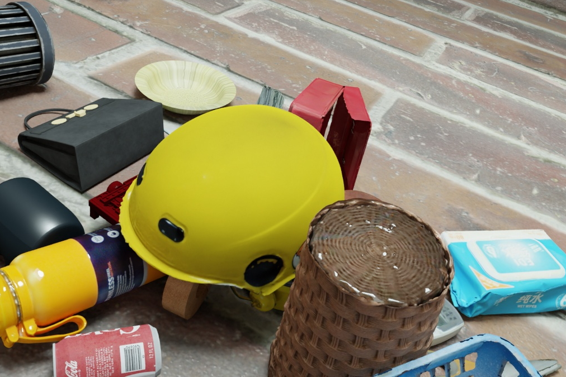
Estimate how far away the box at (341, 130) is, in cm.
79.4
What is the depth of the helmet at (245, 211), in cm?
53.6
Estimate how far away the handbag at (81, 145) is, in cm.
79.5
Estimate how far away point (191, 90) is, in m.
0.934
